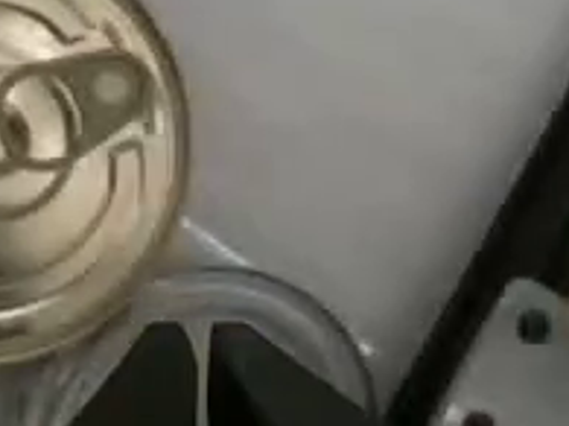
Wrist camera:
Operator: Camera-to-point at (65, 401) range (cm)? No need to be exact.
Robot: 23
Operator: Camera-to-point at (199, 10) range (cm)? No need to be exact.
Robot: 25
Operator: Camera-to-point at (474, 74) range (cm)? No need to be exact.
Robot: 29
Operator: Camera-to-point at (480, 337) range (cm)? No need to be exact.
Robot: 27
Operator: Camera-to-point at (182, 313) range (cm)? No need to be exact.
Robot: 24
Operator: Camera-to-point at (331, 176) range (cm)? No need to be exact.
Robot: 27
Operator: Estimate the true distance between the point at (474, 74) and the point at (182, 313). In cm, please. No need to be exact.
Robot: 11
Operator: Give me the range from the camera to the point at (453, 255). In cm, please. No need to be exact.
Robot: 29
